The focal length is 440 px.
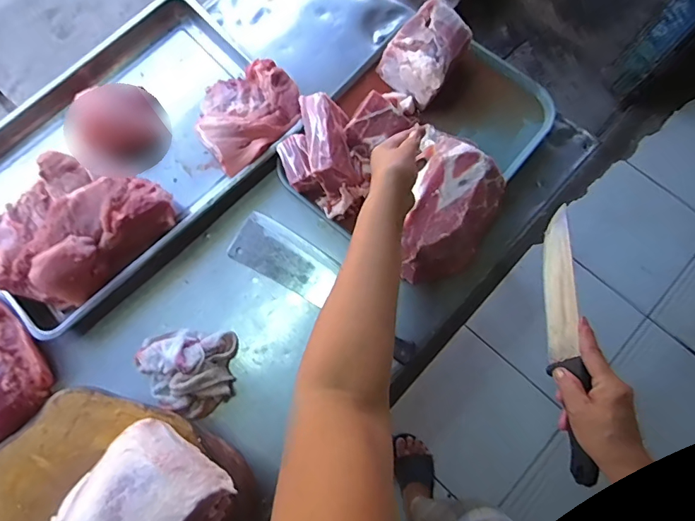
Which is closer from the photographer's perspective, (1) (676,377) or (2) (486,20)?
(1) (676,377)

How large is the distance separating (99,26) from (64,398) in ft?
5.564

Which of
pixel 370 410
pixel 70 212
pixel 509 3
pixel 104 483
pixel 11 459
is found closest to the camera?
pixel 370 410

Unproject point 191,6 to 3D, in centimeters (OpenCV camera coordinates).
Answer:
(-29.2, -47.6, 83.2)

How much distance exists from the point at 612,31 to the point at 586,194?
63.9cm

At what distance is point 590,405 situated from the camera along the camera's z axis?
476 millimetres

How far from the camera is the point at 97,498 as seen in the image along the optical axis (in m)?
0.479

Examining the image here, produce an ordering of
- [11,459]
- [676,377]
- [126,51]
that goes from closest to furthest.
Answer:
1. [11,459]
2. [126,51]
3. [676,377]

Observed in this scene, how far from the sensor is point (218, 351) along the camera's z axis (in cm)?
71.2

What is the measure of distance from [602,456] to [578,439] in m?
0.027

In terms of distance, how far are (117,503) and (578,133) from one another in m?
0.891

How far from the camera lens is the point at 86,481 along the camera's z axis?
51.6cm

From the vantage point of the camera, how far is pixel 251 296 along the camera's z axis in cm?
76.0

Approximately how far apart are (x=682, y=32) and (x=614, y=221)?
57.6 centimetres

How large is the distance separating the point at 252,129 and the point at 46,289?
1.360 ft

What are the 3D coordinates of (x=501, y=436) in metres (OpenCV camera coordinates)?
(0.462, 0.530, 1.335)

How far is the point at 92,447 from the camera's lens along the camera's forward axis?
24.15 inches

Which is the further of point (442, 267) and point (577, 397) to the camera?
point (442, 267)

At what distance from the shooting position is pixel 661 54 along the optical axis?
1.354 m

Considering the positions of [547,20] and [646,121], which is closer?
[646,121]

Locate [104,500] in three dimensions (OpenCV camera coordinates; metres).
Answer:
(-0.262, 0.258, 0.477)

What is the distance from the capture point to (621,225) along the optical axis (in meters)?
1.513

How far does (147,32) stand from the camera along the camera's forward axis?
2.848ft
